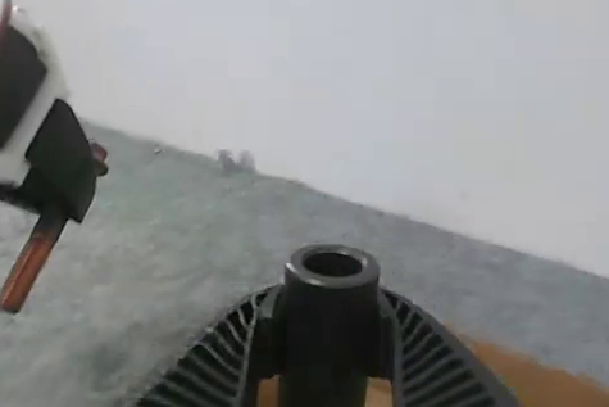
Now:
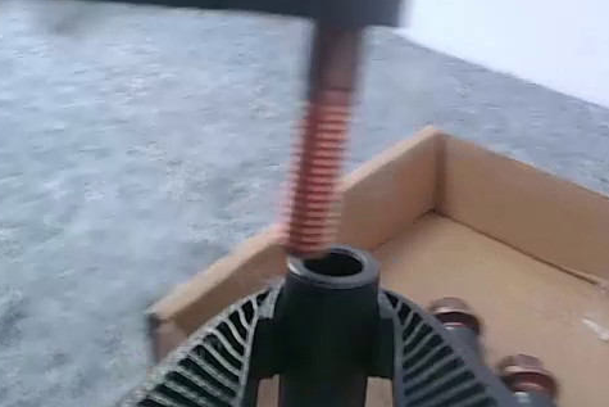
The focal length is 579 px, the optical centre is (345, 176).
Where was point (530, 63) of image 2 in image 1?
[419, 205]
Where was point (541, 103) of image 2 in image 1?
[431, 242]
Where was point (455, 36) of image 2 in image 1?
[350, 182]
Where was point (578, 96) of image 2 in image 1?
[465, 234]
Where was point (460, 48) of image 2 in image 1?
[355, 193]
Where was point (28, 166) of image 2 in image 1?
out of view
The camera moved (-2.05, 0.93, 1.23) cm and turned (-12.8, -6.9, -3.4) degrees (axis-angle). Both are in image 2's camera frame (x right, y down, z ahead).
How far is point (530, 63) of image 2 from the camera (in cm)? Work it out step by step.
Match in image 1: (419, 205)
Lens distortion: small
Without the rotation = (419, 205) rotated by (12.8, 6.9, 3.4) degrees = (495, 80)
Disparity in x = 495 - 530 = -35 px
Pixels from centre = 495 - 345 = 150 px
Depth = (focal length * move right - pixels from centre * move ahead) / disparity = (579 * (-2.05) - 150 * 1.23) / (-35) = (-1186.95 - 184.5) / (-35) = -1371.45 / (-35) = 39.2 cm
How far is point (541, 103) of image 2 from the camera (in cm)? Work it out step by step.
Match in image 1: (431, 242)
Lens distortion: small
Without the rotation = (431, 242) rotated by (12.8, 6.9, 3.4) degrees = (504, 119)
Disparity in x = 504 - 541 = -37 px
Pixels from centre = 504 - 345 = 159 px
Depth = (focal length * move right - pixels from centre * move ahead) / disparity = (579 * (-2.05) - 159 * 1.23) / (-37) = (-1186.95 - 195.57) / (-37) = -1382.52 / (-37) = 37.4 cm
